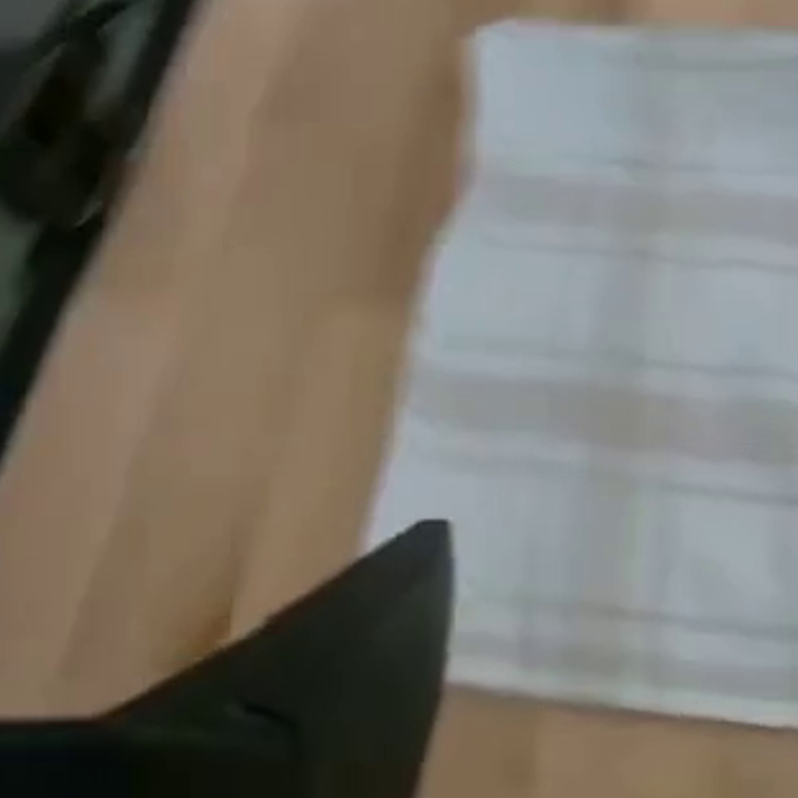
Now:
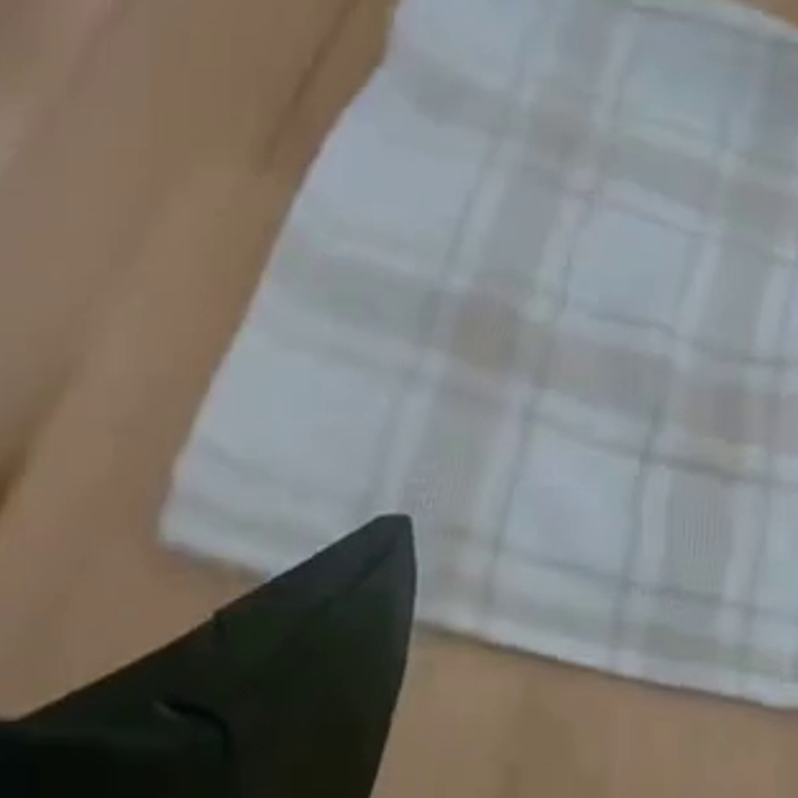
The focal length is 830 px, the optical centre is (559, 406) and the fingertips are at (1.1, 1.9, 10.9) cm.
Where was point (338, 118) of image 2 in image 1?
[433, 248]
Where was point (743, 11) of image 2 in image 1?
out of view
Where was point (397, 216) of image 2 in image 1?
[507, 322]
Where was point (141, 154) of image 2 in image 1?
[281, 318]
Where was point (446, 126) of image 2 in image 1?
[537, 227]
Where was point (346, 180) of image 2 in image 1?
[455, 301]
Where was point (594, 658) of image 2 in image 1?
[777, 716]
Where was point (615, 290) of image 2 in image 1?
[725, 344]
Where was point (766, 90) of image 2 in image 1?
out of view
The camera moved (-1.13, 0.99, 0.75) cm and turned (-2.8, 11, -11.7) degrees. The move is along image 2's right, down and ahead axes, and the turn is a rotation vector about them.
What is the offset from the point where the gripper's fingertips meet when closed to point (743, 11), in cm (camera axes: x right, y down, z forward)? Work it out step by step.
In image 1: out of view, so can't triangulate
Estimated depth ≈ 29.0 cm
Right of the camera = (x - centre x) · depth / focal length = (743 - 559) · 29.0 / 830 = 6.4 cm
Down from the camera = (y - centre y) · depth / focal length = (11 - 406) · 29.0 / 830 = -13.8 cm
Offset = (right, down, depth) - fingertips = (6.4, -13.8, 29.0) - (1.1, 1.9, 10.9) = (5.3, -15.7, 18.1) cm
Would the fingertips close on that exact spot? no
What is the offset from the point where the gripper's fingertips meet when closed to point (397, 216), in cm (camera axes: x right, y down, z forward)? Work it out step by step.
In image 1: (507, 322)
Lens distortion: small
With the camera's turn undone = (507, 322) rotated by (2.8, -11, 11.7) degrees = (367, 252)
Parallax in y = 252 - 216 = 36 px
Pixels from centre = 252 - 406 = -154 px
Depth = (focal length · move down - pixels from centre · move ahead) / parallax = (830 · 0.99 - (-154) · 0.75) / 36 = (821.7 - (-115.5)) / 36 = 937.2 / 36 = 26.0 cm
Right of the camera = (x - centre x) · depth / focal length = (397 - 559) · 26.0 / 830 = -5.1 cm
Down from the camera = (y - centre y) · depth / focal length = (216 - 406) · 26.0 / 830 = -6.0 cm
Offset = (right, down, depth) - fingertips = (-5.1, -6.0, 26.0) - (1.1, 1.9, 10.9) = (-6.2, -7.9, 15.1) cm
Would the fingertips close on that exact spot? no
